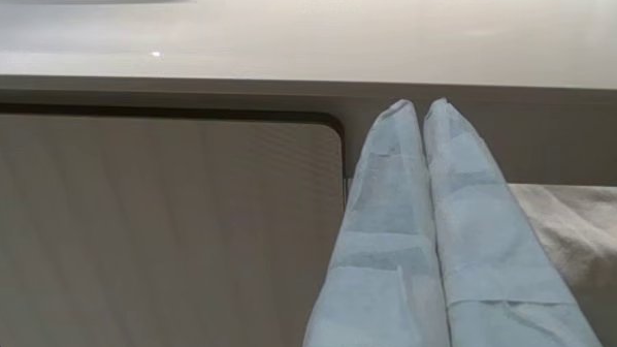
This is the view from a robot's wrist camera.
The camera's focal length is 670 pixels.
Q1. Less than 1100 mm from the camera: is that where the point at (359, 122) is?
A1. yes

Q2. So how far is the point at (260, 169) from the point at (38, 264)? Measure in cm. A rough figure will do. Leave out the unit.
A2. 27

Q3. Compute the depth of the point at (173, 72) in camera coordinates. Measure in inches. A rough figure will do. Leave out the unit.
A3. 21

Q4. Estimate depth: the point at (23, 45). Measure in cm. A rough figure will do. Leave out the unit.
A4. 57

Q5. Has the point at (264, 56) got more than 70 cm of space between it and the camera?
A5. no

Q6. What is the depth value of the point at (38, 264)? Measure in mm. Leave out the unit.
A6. 686

